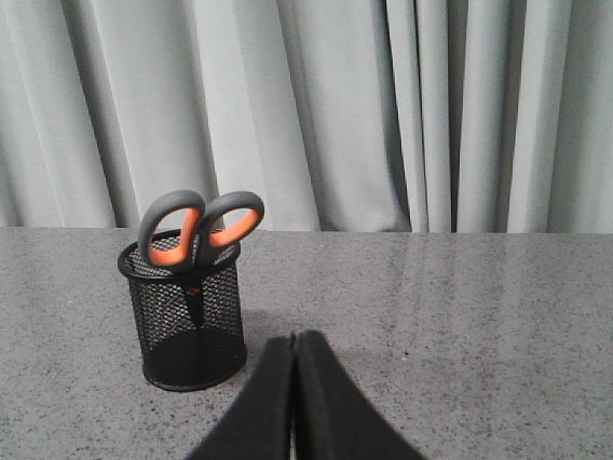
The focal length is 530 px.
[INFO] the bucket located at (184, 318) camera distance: 14.3in.
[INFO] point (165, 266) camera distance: 13.1in.
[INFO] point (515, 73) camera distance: 23.5in.
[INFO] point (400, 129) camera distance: 24.4in.
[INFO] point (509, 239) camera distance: 23.8in.
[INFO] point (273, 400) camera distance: 3.3in.
